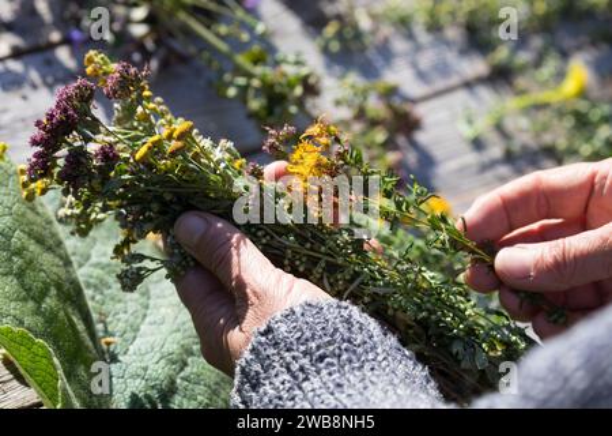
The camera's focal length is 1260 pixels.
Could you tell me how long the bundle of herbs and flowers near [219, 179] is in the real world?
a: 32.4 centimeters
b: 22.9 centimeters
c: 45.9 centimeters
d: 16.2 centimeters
a: 32.4 centimeters
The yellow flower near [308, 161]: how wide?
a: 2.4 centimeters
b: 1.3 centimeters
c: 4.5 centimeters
a: 2.4 centimeters
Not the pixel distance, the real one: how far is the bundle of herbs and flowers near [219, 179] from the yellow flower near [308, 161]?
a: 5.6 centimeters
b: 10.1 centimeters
a: 5.6 centimeters
